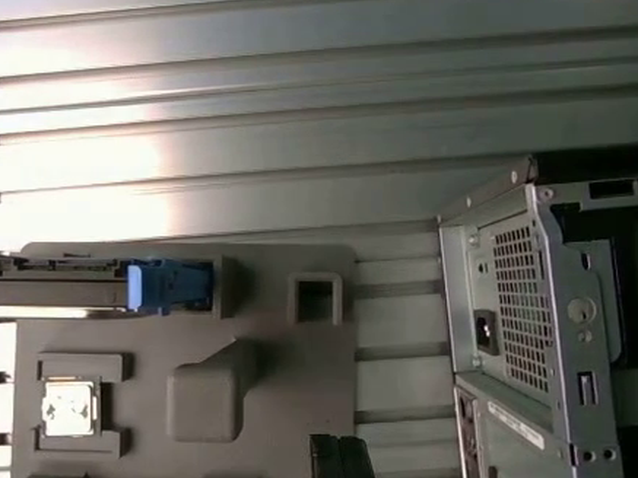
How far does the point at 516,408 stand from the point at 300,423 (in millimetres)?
150

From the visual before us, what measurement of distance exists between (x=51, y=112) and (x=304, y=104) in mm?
171

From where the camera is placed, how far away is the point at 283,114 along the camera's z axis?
0.38 metres

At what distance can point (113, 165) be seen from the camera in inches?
14.99

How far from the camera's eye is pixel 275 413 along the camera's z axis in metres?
0.36

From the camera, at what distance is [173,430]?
225 millimetres

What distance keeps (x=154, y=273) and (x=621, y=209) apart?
0.17m

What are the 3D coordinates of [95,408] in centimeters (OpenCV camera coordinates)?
(-13.8, 10.5, 35.0)

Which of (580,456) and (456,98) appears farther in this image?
(456,98)

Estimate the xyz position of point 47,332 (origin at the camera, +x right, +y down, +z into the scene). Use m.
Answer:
(-0.176, 0.061, 0.366)

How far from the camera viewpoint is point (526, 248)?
10.22 inches

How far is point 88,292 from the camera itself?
220 mm

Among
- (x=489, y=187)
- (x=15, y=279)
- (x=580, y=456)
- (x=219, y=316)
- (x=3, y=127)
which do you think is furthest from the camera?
(x=3, y=127)

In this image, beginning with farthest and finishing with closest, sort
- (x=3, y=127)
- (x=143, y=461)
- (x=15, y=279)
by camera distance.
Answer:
(x=3, y=127) → (x=143, y=461) → (x=15, y=279)

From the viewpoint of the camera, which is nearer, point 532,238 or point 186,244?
point 532,238

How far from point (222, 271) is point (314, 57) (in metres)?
0.16

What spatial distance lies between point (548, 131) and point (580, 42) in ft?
0.21

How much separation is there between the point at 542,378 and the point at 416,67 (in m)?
0.22

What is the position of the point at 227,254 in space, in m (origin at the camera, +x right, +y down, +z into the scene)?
(-0.059, 0.010, 0.371)

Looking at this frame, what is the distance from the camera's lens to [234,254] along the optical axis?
0.37 m

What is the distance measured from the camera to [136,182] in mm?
380

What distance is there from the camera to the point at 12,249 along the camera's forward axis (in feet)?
1.23

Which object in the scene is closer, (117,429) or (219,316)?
(219,316)
